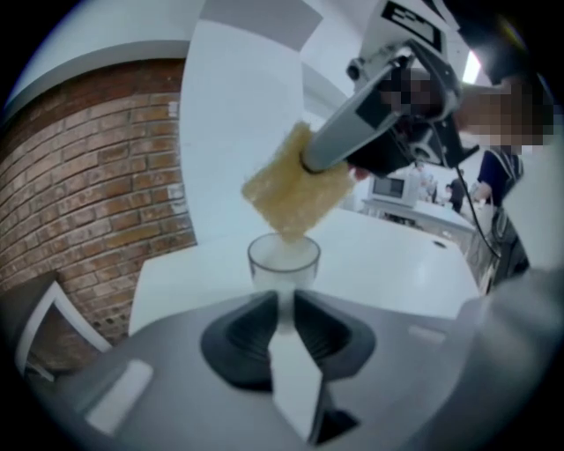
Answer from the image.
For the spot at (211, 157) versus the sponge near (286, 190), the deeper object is the spot at (211, 157).
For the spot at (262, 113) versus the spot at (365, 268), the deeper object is the spot at (262, 113).
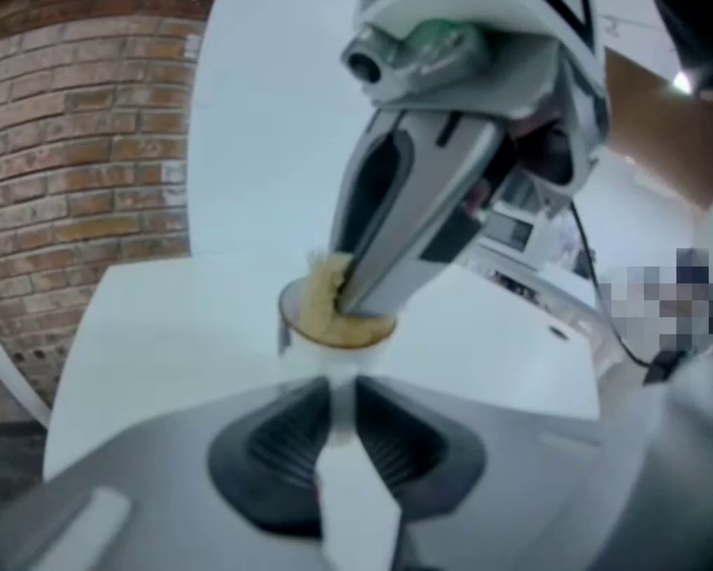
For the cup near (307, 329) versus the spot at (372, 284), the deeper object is the cup near (307, 329).
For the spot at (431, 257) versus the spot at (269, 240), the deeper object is the spot at (269, 240).
